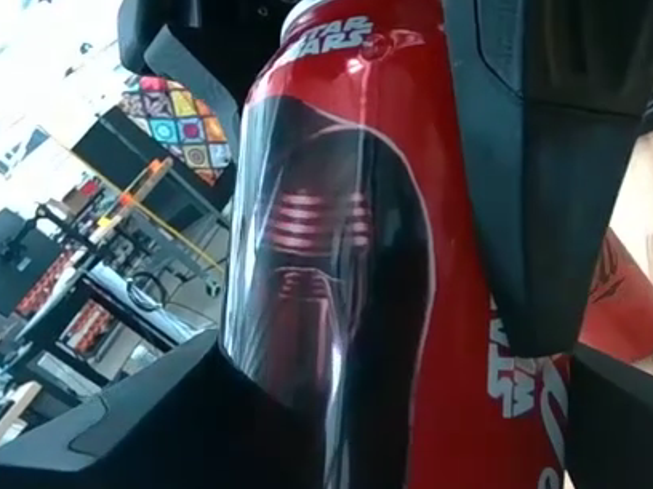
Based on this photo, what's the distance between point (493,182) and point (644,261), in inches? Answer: Roughly 15.8 in in a straight line.
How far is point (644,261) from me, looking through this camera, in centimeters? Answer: 40.0 cm.
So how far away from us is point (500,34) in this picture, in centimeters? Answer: Somewhere near 6.5 cm.
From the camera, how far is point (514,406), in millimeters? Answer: Looks like 75 mm.
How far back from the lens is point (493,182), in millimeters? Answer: Estimated at 70 mm.
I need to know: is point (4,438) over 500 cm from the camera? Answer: No
